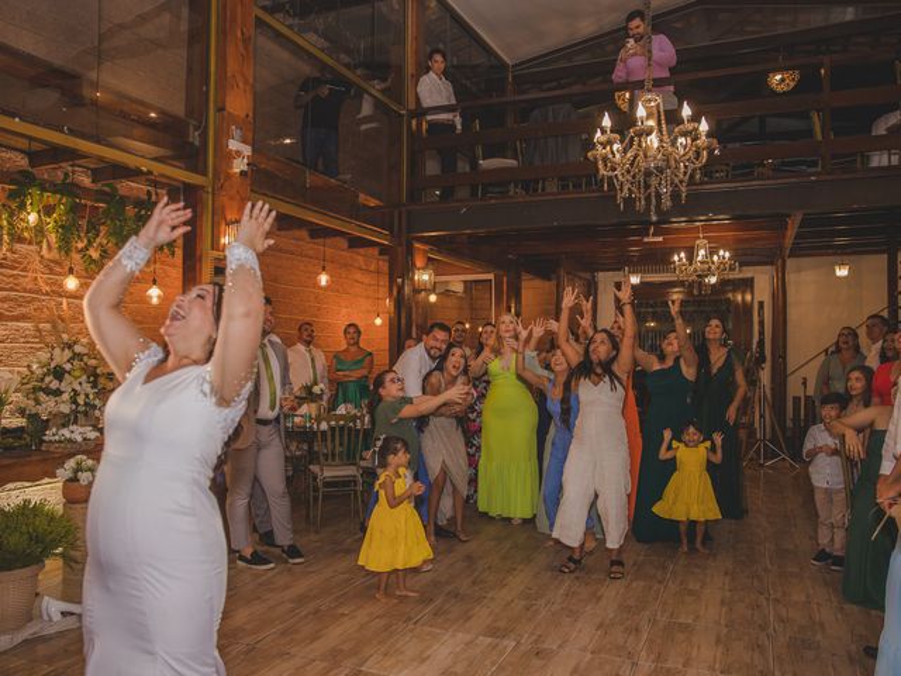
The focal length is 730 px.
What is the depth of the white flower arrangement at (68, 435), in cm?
468.8
